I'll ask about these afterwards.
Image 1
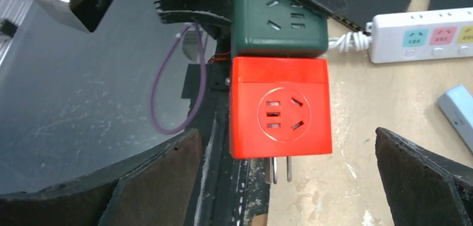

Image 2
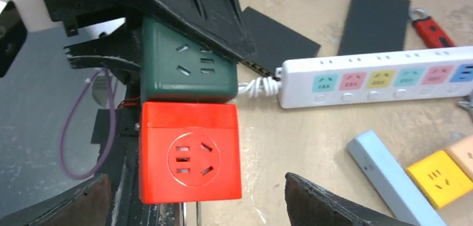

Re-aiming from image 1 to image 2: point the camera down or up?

up

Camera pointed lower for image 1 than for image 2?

yes

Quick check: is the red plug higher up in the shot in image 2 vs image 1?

no

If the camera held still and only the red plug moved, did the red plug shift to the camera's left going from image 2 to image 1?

no

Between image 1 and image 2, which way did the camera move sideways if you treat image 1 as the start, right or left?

right

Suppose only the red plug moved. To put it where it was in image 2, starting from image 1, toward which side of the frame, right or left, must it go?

left

